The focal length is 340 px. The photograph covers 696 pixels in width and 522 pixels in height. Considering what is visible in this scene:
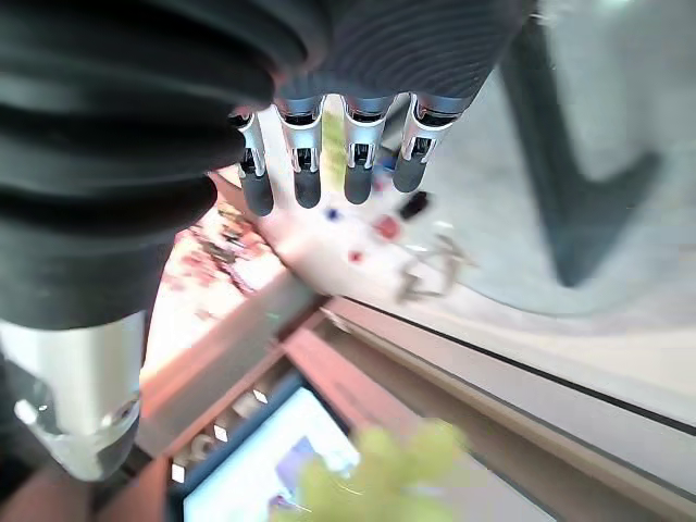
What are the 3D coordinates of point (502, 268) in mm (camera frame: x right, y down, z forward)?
(346, -28, 704)

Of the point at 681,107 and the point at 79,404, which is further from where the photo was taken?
the point at 681,107

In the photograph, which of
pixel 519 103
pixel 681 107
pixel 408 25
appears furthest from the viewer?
pixel 519 103

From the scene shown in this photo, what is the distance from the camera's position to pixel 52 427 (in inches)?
3.44

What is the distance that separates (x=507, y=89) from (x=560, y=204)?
0.187 metres

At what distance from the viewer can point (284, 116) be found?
121mm

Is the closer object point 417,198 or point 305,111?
point 305,111

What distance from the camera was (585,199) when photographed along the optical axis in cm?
48.3

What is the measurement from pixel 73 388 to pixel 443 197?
694mm

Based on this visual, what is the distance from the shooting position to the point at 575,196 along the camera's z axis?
19.32 inches

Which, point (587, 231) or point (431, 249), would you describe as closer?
point (587, 231)

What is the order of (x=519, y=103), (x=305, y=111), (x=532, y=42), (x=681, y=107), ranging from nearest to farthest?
(x=305, y=111) → (x=681, y=107) → (x=532, y=42) → (x=519, y=103)

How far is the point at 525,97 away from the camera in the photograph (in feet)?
1.458

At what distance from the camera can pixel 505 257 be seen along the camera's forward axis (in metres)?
0.680

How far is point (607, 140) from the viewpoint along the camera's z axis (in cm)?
40.9

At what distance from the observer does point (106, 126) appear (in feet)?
0.157

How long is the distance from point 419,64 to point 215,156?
4.8 centimetres

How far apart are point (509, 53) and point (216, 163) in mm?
498

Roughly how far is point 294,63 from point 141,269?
4.9cm

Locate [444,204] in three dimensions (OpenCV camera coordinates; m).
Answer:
(0.224, -0.155, 0.696)

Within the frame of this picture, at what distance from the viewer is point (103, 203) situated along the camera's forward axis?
0.054 meters

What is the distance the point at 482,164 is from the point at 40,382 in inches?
24.33

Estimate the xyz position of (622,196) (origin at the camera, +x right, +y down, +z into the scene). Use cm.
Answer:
(37.1, -11.0, 44.3)
